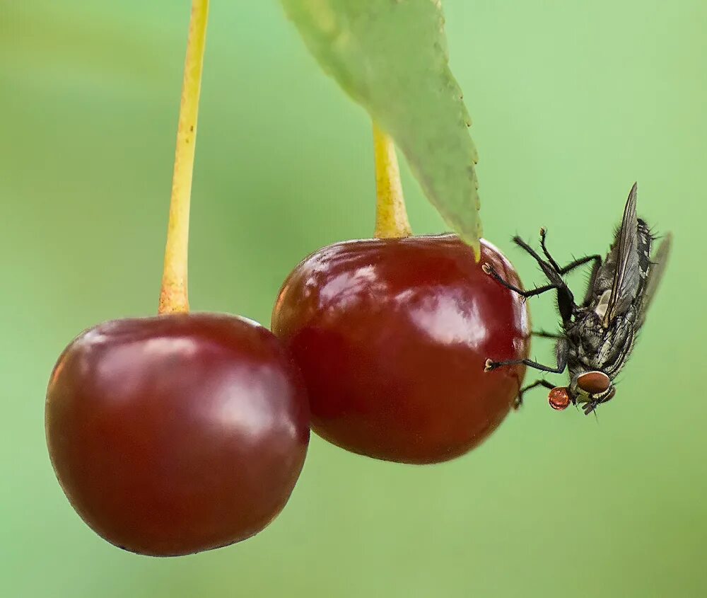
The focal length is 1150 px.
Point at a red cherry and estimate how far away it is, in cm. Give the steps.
Location: (177, 430)
Edges: (48, 430), (307, 430)
Size in the image = 307 − 48 = 259 px
Physical size ≈ 1.5 cm
Depth = focal length × physical size / size in the image = 1150 × 1.5 / 259 = 6.7 cm
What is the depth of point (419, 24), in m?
0.06
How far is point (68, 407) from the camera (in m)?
0.07
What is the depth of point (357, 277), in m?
0.07
